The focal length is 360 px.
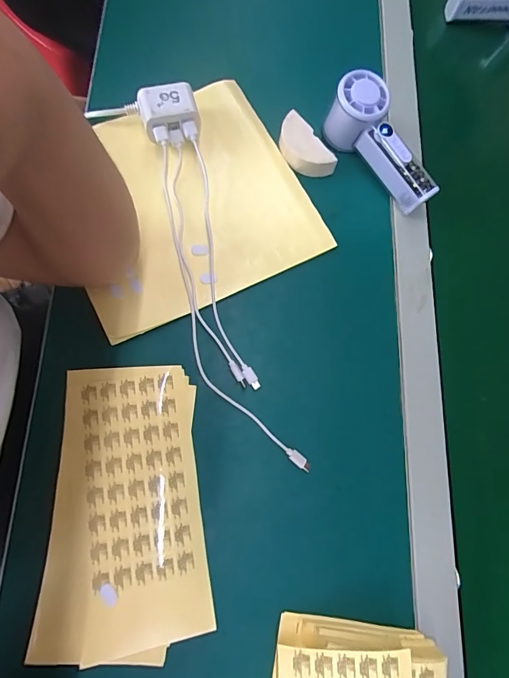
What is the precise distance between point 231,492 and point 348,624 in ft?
0.48

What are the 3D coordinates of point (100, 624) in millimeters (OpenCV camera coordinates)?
(-122, 226, 287)

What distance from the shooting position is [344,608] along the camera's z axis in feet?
1.04

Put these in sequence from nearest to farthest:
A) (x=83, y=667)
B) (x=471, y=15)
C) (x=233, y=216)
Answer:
(x=83, y=667) → (x=233, y=216) → (x=471, y=15)

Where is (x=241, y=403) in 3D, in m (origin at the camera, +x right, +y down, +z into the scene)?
(-0.012, 0.061, 0.345)

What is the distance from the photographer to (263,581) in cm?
31.9

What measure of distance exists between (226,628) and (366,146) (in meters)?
0.48

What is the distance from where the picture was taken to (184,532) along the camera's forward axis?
313 mm

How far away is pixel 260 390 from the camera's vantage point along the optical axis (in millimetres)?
353

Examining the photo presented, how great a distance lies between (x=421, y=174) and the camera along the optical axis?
0.39 meters

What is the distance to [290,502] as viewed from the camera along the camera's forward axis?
1.094 feet

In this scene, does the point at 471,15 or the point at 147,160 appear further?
the point at 471,15

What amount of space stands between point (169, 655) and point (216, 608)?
0.05 metres

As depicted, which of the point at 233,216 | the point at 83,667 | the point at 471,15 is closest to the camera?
the point at 83,667

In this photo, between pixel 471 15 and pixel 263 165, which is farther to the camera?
pixel 471 15

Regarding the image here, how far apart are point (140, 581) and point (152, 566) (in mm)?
14

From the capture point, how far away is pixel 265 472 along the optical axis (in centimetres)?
33.4

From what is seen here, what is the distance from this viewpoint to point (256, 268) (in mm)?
376

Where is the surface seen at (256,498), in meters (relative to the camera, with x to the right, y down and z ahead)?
(0.002, 0.145, 0.331)

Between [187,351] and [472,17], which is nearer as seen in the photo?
[187,351]

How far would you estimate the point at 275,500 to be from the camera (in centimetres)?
33.2

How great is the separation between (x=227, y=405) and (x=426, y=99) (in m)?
0.65

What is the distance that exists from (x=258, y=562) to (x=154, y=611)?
3.62 inches
